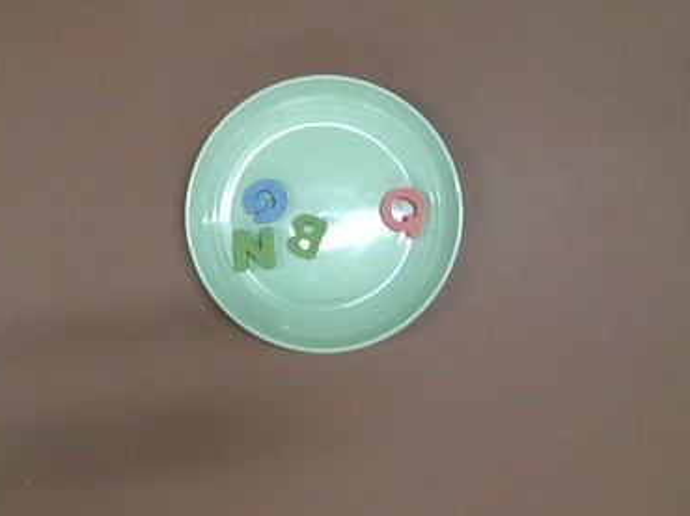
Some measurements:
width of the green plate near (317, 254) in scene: 196mm
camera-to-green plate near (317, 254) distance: 530mm
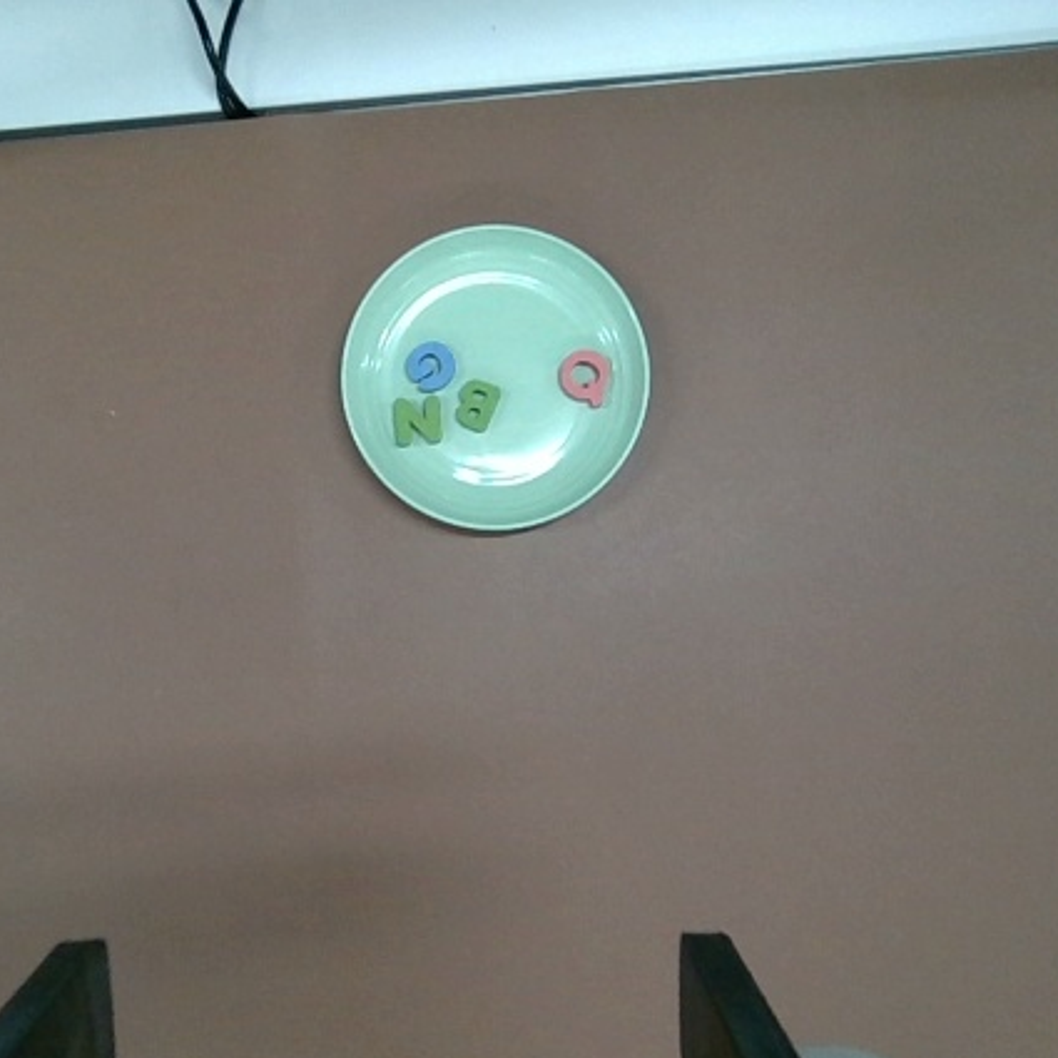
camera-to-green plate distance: 631mm
